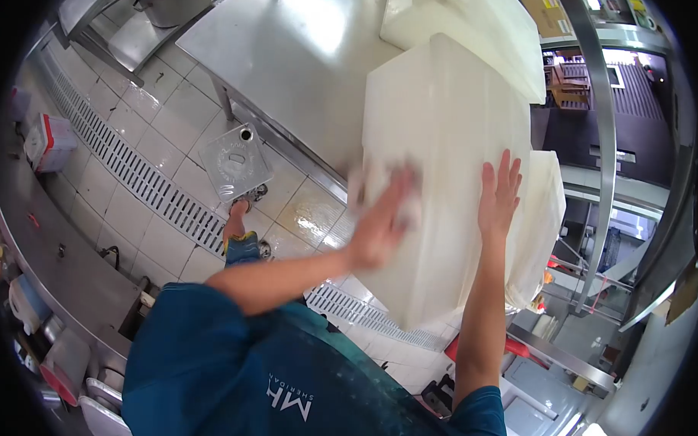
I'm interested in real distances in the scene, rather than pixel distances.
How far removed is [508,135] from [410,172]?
0.229 m

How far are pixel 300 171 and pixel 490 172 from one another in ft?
3.496

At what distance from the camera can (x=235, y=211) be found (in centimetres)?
103.0

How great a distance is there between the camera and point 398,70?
1.061ft

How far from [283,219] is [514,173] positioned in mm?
1121

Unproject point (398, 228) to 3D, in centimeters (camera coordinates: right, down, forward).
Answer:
(6.5, 1.4, 30.6)

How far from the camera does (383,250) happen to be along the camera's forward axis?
0.318 metres

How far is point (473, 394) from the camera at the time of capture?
228 millimetres

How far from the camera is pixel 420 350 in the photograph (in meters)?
2.078

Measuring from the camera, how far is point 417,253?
0.302 m

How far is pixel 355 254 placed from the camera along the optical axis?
334mm

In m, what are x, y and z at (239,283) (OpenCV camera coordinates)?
(-0.153, 0.091, 0.294)

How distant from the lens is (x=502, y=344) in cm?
27.4

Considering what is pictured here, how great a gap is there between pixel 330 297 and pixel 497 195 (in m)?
1.376

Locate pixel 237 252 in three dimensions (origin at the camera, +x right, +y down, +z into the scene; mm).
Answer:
(-338, 104, 651)

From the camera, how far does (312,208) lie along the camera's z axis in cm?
131.8

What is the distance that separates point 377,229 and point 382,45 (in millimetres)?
418

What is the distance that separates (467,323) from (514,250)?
229 mm
